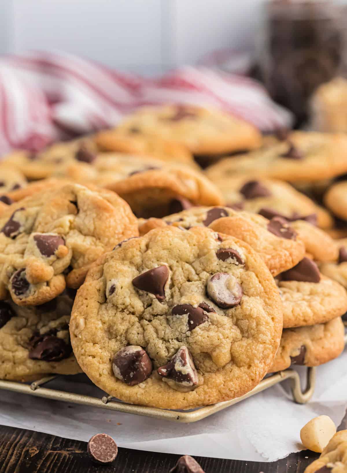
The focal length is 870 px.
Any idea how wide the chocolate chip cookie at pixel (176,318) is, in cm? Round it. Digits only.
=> 7
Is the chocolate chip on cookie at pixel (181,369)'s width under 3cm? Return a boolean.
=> True
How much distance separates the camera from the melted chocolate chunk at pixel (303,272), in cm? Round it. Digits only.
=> 34
